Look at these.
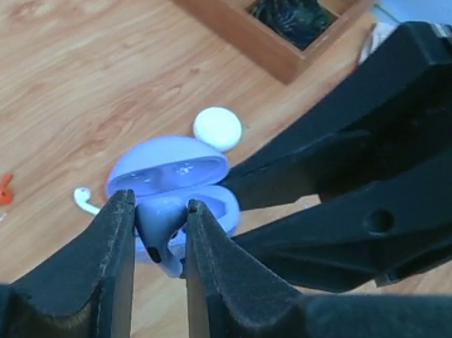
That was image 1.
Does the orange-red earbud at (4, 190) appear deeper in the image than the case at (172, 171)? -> Yep
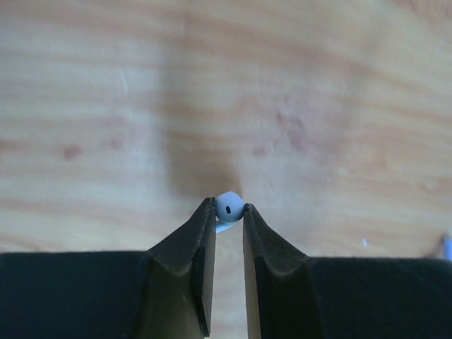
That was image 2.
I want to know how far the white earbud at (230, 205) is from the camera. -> 5.7in
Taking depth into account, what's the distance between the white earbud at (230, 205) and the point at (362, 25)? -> 4.3in
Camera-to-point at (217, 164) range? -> 5.9in
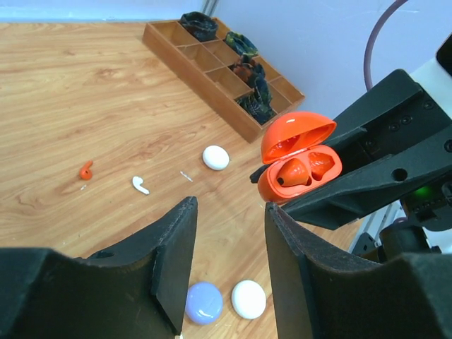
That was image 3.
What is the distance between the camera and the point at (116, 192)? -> 15.4in
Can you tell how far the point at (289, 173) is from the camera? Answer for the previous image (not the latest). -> 6.2in
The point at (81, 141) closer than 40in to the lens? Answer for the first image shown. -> Yep
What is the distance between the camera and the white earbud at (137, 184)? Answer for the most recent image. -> 16.1in
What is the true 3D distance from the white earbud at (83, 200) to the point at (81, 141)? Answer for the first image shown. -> 2.7in
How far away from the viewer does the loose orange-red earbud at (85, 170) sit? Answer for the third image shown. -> 14.9in
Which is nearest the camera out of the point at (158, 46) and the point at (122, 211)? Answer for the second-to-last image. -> The point at (158, 46)
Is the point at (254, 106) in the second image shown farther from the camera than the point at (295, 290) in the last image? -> Yep
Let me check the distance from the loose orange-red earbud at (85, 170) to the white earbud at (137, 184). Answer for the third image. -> 2.8in
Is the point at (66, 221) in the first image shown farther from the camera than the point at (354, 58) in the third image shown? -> Nope
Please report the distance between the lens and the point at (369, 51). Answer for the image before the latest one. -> 5.3in
